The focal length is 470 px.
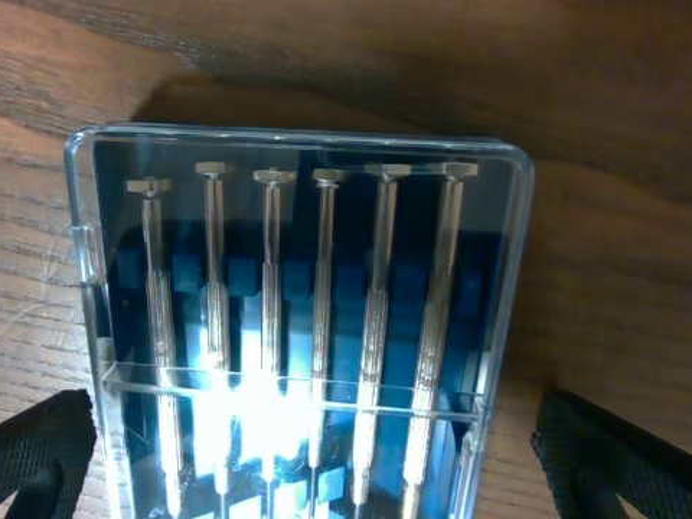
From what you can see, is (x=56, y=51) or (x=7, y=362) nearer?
(x=56, y=51)

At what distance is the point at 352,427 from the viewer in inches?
3.66

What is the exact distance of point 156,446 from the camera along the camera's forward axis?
95 mm

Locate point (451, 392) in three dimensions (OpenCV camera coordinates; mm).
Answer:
(20, 26, 92)

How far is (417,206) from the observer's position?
0.082 metres

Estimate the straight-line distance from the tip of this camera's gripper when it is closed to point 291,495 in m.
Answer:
0.016

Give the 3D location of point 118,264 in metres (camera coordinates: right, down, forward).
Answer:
(-0.042, 0.001, 0.084)

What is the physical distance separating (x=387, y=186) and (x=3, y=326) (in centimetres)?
8.7

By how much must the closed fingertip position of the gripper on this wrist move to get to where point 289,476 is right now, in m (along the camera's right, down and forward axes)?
(-0.005, 0.011, 0.002)

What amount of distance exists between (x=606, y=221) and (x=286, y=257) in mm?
58

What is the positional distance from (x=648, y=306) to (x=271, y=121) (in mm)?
78

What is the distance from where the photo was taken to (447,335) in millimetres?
88

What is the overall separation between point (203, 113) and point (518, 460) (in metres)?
0.096

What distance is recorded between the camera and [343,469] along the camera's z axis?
0.314 ft

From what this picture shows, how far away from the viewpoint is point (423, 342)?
0.088 m

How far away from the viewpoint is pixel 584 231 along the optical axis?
0.087m

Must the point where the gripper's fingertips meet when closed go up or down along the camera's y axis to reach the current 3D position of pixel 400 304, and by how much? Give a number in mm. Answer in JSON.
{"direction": "up", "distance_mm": 26}

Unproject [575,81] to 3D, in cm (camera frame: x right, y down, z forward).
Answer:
(3.8, -2.9, 7.9)

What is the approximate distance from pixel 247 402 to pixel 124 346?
2.6cm

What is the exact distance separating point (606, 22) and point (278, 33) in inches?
2.06

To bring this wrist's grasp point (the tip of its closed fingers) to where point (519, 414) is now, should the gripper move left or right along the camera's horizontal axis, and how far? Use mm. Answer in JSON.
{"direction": "right", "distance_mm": 43}

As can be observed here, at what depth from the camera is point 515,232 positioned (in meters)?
0.085

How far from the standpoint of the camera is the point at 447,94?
0.263ft
